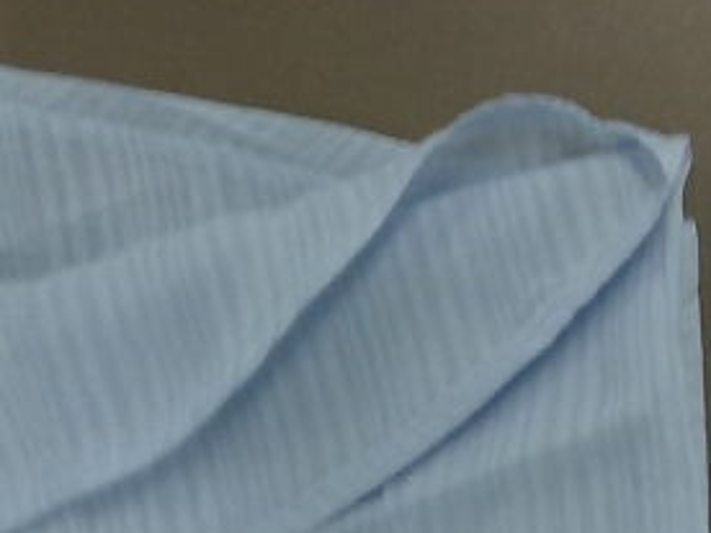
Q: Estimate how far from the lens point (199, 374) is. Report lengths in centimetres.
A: Maybe 28.5 cm.
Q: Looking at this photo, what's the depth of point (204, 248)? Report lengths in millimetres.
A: Maybe 291 mm.
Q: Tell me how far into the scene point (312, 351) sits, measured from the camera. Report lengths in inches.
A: Approximately 11.0 in.
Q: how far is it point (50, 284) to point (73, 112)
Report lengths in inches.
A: My estimate is 1.7 in.
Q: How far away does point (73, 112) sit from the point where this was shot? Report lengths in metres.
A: The camera is 0.305 m from point (73, 112).
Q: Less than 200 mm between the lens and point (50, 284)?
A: No
